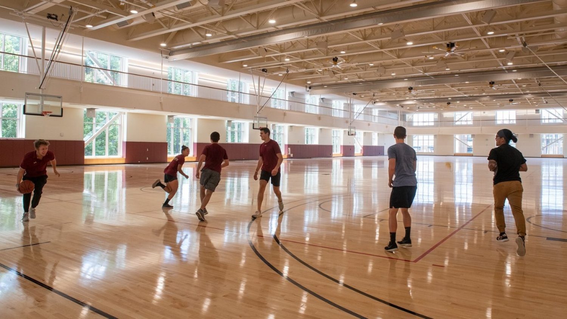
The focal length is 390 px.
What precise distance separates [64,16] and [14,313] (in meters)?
20.7

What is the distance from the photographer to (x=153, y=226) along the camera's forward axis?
7.16 m

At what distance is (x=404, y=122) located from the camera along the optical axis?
202 ft

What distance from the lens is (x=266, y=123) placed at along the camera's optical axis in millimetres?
35969

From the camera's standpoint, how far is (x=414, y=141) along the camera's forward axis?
214 ft

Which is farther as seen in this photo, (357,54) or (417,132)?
(417,132)

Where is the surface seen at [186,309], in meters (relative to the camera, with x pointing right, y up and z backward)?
(-0.88, -1.37, -3.58)

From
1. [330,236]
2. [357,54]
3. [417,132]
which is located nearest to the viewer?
[330,236]

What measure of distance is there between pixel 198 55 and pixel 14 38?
1081cm

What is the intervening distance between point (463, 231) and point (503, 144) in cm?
191

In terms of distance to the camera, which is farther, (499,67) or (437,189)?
(499,67)

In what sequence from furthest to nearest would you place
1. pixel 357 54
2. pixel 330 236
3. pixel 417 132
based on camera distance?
pixel 417 132, pixel 357 54, pixel 330 236

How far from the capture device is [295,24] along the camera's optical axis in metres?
18.8

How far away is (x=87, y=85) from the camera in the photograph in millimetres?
23328

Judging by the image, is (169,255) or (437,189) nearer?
(169,255)

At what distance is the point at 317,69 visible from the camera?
29641 mm

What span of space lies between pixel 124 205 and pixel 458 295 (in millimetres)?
8024

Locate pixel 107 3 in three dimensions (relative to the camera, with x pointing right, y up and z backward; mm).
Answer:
(-8409, 7449, -18844)

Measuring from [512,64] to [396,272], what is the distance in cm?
2536

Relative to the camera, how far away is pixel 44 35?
19953 mm

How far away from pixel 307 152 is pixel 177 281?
42673mm

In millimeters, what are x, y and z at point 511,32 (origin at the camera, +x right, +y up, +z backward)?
(10807, 6026, -18641)

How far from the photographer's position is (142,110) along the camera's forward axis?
2716 cm
